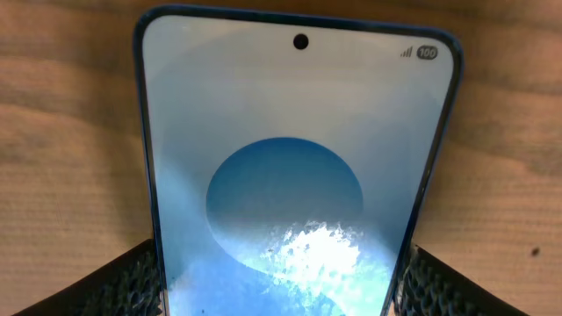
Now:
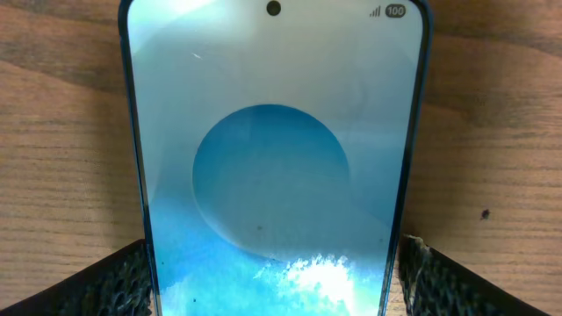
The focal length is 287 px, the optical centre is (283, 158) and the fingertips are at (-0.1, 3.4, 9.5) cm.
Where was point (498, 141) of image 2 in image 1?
[558, 188]
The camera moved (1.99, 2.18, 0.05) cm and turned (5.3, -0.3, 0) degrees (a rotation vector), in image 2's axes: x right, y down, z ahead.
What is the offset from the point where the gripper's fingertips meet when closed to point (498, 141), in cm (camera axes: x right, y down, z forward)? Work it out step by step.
Match in image 1: (558, 188)
Lens distortion: small
Without the rotation = (558, 188) rotated by (-5.3, 0.3, 0) degrees = (565, 215)
Disparity in y = 215 - 141 = 74 px
Pixels from centre = 215 - 158 = 57 px
Depth = (focal length * move down - pixels from centre * move ahead) / disparity = (287 * 2.18 - 57 * 0.05) / 74 = (625.66 - 2.85) / 74 = 622.81 / 74 = 8.4 cm
Right of the camera = (x - centre x) * depth / focal length = (498 - 283) * 8.4 / 287 = 6.3 cm
Down from the camera = (y - centre y) * depth / focal length = (141 - 158) * 8.4 / 287 = -0.5 cm
From the fingertips = (right, down, depth) - fingertips = (6.3, -0.5, 8.4) - (-0.1, 3.4, 9.5) = (6.4, -3.9, -1.1) cm
Would closing now pinch that exact spot? no
